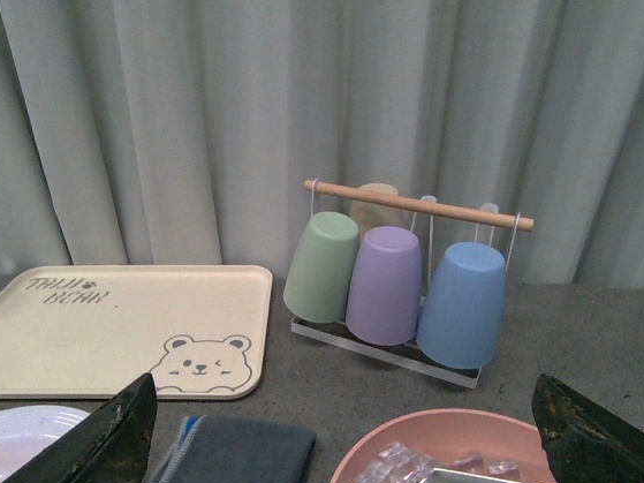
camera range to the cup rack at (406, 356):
513 millimeters
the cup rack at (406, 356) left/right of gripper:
right
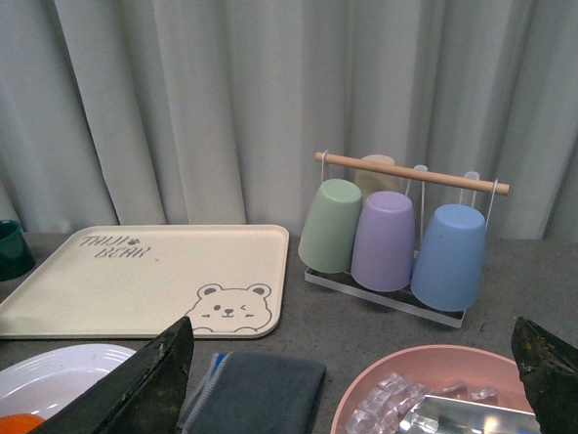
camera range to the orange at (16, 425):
319 millimeters
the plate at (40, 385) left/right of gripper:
left
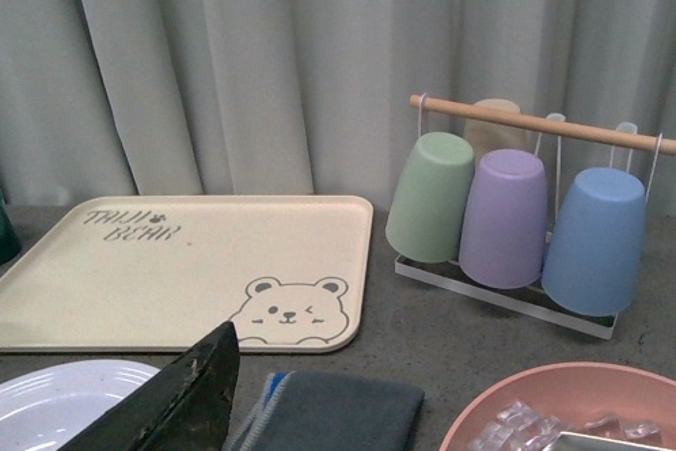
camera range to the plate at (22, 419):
398 millimeters
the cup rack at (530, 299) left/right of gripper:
right
